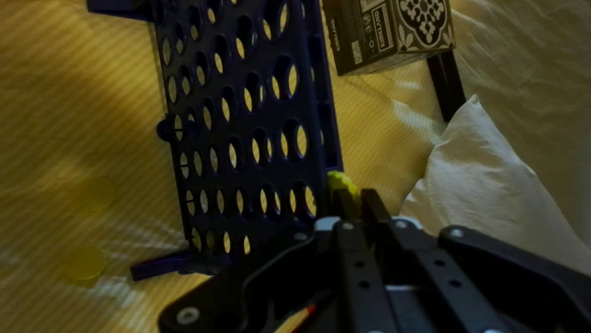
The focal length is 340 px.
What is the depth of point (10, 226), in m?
0.28
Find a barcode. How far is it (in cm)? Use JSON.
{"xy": [356, 47], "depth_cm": 45.9}
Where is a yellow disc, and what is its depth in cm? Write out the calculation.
Pixel: (85, 260)
Endpoints: (84, 244), (84, 280)
Size in the image = 280 − 244 = 36 px
True size ≈ 3.2 cm
Distance from the camera = focal length × true size / size in the image = 340 × 3.2 / 36 = 30.2 cm
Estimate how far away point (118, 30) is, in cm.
33.1
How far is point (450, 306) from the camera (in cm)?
7.9
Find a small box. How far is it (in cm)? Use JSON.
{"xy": [386, 33], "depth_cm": 42.0}
